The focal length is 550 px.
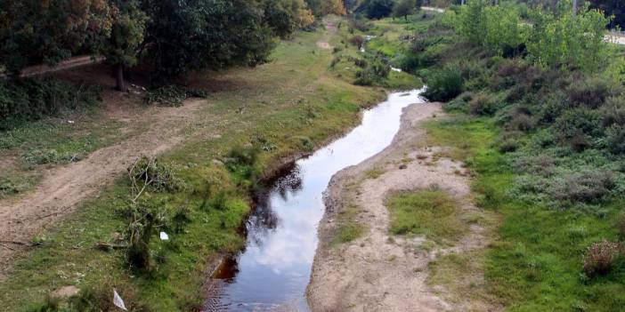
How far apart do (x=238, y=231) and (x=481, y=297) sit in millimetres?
9392

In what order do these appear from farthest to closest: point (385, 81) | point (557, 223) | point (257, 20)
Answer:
point (385, 81), point (257, 20), point (557, 223)

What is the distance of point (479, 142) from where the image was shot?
30.5 m

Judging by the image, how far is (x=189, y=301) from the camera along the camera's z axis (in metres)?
16.2

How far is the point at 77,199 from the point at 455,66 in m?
34.6

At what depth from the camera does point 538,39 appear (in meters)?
38.7

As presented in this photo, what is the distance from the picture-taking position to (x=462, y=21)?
5388 centimetres

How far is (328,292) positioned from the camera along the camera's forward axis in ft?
57.6

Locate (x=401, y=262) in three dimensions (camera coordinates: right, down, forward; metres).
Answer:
(3.00, 3.62, 18.56)

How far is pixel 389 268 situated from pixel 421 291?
174 centimetres

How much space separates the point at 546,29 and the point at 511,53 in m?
12.6

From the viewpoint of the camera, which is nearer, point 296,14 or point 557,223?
point 557,223

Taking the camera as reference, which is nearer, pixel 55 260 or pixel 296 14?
pixel 55 260

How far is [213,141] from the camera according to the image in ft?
90.5

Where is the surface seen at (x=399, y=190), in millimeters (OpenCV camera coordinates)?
(3888, 1555, 24516)

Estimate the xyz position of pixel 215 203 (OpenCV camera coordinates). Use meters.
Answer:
(-3.87, 1.87, 21.73)

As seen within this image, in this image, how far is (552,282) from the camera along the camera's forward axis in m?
16.1

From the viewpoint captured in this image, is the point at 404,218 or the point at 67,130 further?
the point at 67,130

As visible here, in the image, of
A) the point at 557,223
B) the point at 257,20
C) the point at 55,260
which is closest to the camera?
the point at 55,260

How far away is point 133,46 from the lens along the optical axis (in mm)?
32469

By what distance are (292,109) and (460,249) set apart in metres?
18.8

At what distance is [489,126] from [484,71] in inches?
495

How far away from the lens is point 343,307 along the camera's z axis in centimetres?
1673
